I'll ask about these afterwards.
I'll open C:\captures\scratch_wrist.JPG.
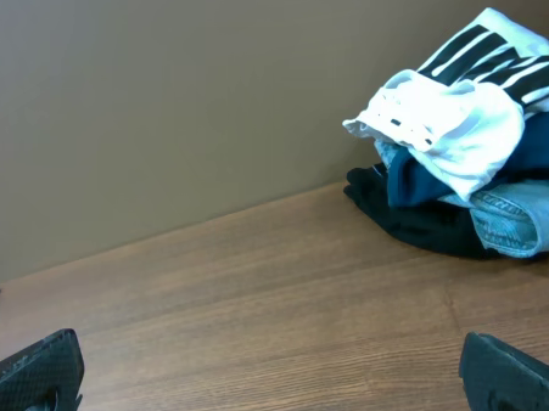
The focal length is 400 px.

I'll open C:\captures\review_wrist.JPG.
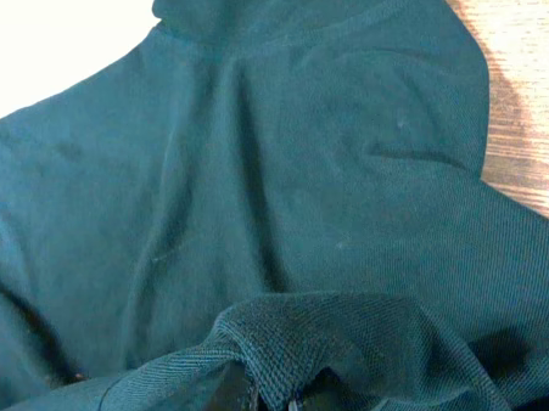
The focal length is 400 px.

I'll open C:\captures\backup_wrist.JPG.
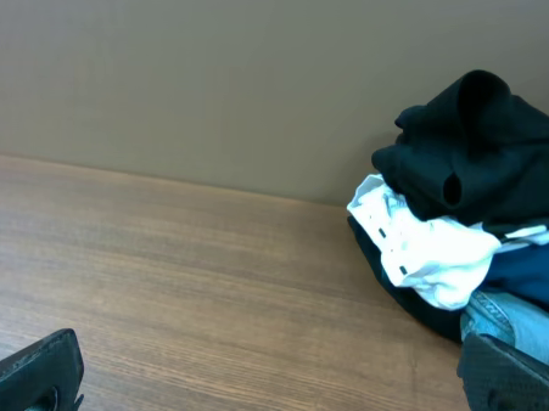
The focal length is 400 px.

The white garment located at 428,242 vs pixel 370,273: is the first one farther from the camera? No
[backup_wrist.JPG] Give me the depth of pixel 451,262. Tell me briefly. 34.9cm, roughly.
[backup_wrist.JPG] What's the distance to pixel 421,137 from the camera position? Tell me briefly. Roughly 45.1cm from the viewpoint.
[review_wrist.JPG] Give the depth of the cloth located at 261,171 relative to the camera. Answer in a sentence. It's 23.5cm away.
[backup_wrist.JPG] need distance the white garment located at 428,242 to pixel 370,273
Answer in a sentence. That's roughly 10.9cm.
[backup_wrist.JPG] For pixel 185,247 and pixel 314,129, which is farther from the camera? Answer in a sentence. That's pixel 314,129.
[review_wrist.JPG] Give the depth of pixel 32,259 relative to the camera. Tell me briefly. Approximately 29.4cm.
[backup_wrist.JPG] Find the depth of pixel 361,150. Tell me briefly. 58.6cm, roughly.
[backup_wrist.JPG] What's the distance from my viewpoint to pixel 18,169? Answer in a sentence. That's 66.3cm.
